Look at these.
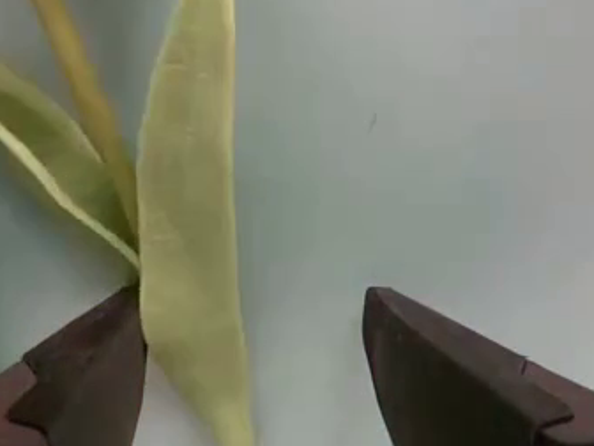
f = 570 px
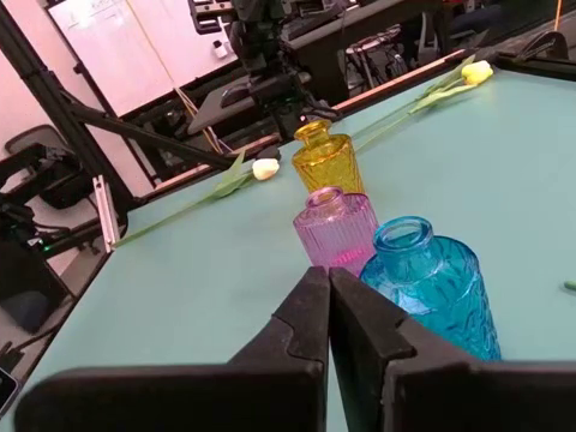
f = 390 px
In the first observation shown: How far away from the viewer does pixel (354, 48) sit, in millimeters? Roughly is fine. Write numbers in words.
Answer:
One hundred three millimetres
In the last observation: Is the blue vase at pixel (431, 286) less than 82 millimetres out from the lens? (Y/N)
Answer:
N
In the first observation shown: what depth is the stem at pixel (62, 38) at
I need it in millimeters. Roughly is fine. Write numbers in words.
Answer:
Eighty-seven millimetres
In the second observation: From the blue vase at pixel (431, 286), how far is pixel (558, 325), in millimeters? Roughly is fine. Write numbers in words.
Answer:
One hundred fourteen millimetres
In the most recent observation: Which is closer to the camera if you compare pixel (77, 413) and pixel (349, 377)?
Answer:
Pixel (77, 413)
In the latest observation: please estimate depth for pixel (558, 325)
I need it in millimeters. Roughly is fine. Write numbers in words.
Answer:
Two hundred thirty-two millimetres
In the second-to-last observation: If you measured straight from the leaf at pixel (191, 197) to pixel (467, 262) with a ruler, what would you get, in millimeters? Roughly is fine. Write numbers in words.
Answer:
Sixty-one millimetres
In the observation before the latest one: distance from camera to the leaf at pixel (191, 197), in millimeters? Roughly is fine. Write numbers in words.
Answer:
Ninety-seven millimetres
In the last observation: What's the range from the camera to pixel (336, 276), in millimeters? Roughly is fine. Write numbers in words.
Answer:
Ninety-five millimetres
